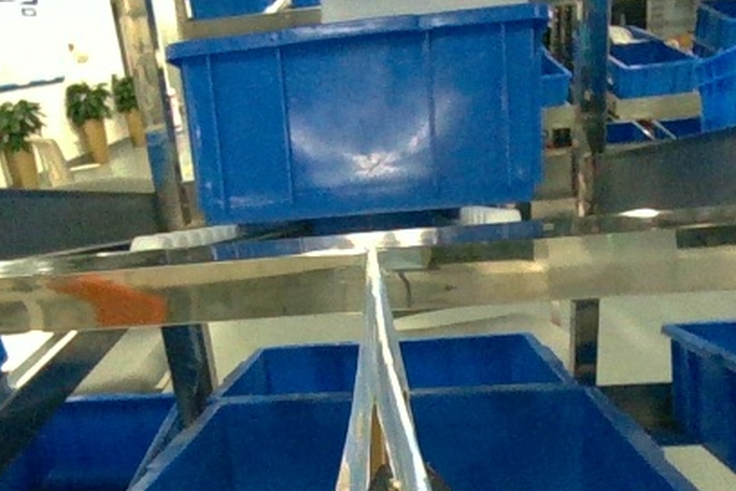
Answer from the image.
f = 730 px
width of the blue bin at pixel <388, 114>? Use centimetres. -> Probably around 16.8 centimetres.
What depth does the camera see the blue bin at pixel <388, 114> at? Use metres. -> It's about 0.667 metres away.
